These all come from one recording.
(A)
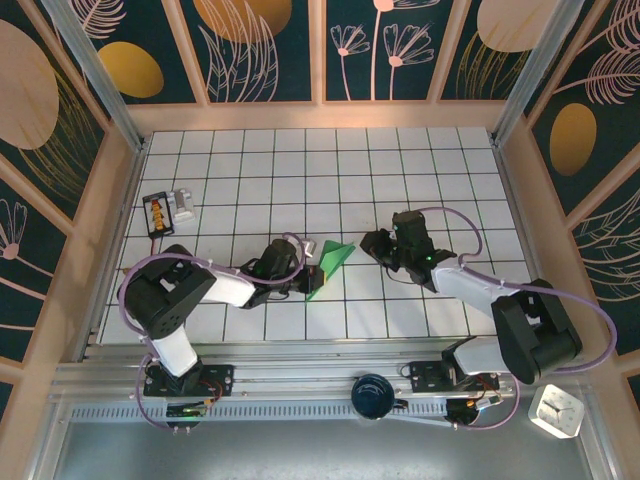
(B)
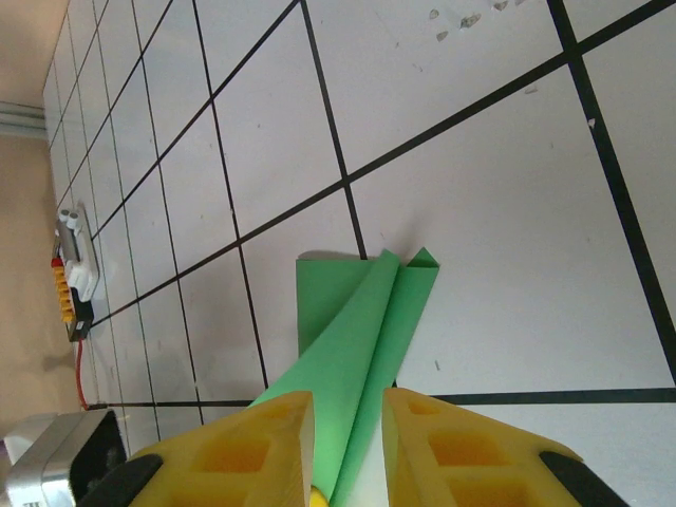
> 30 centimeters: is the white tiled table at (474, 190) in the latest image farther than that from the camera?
Nope.
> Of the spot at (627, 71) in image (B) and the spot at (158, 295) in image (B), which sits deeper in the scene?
spot at (158, 295) in image (B)
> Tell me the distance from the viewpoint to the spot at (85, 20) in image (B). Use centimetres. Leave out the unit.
48.0
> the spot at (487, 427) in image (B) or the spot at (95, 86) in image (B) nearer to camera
spot at (487, 427) in image (B)
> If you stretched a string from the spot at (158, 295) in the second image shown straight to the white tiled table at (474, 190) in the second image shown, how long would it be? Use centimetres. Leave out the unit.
30.6
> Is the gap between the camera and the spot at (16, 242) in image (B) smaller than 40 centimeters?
Nope.
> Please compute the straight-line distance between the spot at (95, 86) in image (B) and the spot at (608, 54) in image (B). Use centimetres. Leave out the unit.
51.5
